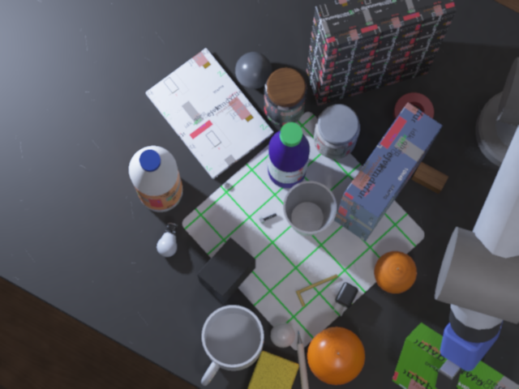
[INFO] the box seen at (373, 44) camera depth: 1.7 metres.
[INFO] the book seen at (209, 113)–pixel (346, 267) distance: 0.3 metres.
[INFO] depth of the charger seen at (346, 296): 1.9 metres.
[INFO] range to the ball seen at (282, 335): 1.9 metres.
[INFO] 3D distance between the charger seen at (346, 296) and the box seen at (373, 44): 0.4 metres.
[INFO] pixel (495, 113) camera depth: 1.9 metres.
